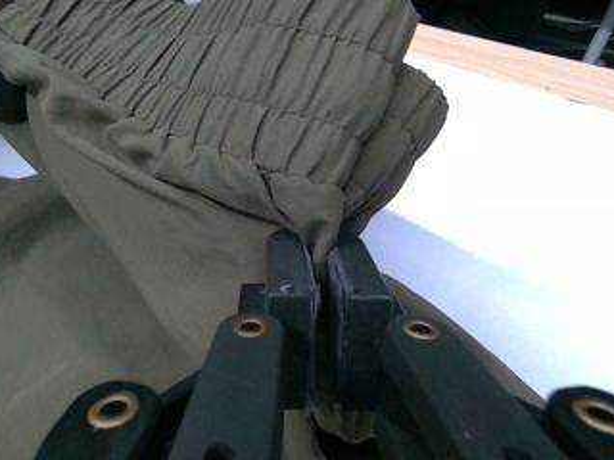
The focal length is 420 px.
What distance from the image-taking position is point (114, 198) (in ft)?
0.453

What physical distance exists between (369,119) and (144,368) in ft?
0.513

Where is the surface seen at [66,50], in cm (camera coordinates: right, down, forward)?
(-9.7, -7.2, 15.9)

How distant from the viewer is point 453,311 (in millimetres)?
206

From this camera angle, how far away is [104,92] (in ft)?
0.503

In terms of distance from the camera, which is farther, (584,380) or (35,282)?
(35,282)

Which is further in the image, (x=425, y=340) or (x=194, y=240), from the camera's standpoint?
(x=194, y=240)

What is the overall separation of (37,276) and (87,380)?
0.255ft

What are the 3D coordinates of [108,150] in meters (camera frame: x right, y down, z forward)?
(-0.071, -0.029, 0.143)

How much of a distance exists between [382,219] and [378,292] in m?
0.174

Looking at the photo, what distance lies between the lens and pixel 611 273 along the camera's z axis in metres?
0.216

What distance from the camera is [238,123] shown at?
112 mm

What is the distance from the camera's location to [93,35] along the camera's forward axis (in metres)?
0.161

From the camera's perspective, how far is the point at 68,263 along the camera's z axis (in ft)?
0.759

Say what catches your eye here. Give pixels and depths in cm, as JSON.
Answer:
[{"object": "gathered cloth", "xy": [306, 217], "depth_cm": 9.9}]

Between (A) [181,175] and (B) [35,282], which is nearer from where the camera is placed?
(A) [181,175]

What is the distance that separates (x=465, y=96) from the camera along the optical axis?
0.320 metres

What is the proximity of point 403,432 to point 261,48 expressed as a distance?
0.102 metres
